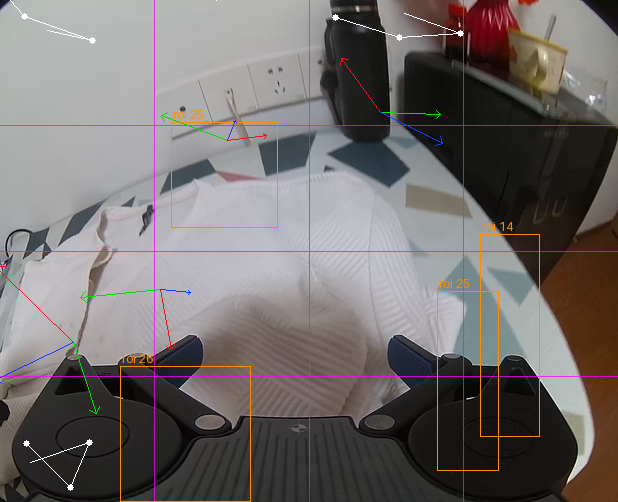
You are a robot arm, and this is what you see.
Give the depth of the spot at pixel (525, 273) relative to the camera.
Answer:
24.6 centimeters
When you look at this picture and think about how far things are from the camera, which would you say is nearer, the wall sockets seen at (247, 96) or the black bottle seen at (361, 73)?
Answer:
The black bottle
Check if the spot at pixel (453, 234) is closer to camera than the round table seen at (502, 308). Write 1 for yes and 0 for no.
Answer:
0
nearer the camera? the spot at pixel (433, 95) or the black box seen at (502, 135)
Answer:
The black box seen at (502, 135)
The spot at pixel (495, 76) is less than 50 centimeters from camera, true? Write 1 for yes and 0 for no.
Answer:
1
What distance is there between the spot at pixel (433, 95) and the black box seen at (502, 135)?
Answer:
15.5 centimeters
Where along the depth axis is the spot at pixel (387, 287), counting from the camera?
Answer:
23.9 centimeters
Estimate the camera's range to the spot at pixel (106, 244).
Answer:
39.5 centimeters
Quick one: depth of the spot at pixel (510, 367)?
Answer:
7.1 centimeters
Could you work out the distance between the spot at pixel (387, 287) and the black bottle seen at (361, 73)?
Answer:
33.4 centimeters
